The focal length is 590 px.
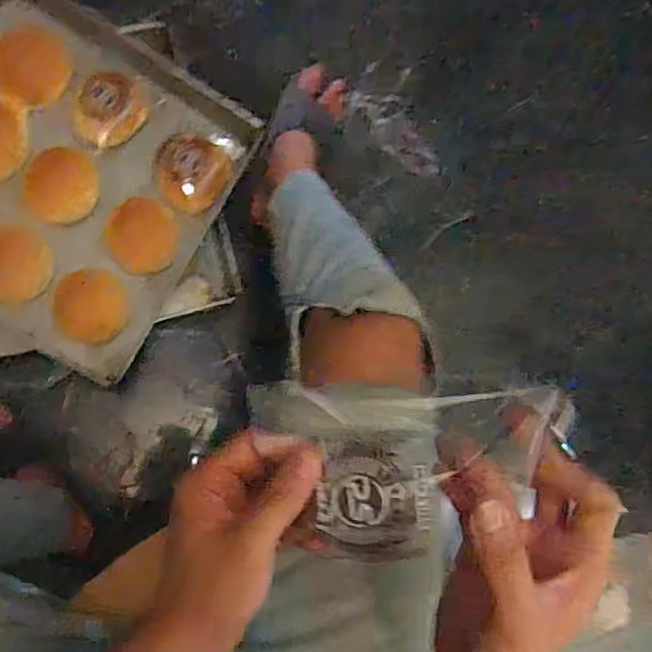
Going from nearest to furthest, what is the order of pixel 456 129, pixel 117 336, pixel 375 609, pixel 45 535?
pixel 375 609
pixel 45 535
pixel 117 336
pixel 456 129

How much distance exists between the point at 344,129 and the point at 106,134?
14.73 inches

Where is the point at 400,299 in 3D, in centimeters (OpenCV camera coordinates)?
(6.5, -2.0, 57.0)

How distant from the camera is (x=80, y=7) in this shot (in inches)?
33.65

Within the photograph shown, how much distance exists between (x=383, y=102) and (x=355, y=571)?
0.799m

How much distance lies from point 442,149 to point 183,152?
1.336 feet

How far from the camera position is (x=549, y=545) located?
1.078 feet

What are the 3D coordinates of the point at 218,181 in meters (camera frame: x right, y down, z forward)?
(-0.151, -0.193, 0.849)

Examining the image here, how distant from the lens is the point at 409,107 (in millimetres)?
1018

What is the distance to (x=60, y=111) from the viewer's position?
81.5 centimetres

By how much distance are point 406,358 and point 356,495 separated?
0.240m

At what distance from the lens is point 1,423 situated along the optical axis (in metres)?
0.757

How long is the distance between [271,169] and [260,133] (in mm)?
63

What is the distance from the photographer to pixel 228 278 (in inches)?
35.52

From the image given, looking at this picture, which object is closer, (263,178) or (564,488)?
(564,488)

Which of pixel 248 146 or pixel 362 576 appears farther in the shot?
pixel 248 146

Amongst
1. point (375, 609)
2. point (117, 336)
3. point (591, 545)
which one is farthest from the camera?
point (117, 336)

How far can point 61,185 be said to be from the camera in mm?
814

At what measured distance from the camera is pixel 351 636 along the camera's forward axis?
42.2 centimetres

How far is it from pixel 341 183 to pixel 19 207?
0.503 metres

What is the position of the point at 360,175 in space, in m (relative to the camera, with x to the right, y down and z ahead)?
(0.047, -0.233, 1.041)

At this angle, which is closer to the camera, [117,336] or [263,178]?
[117,336]

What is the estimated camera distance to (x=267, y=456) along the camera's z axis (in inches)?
12.30
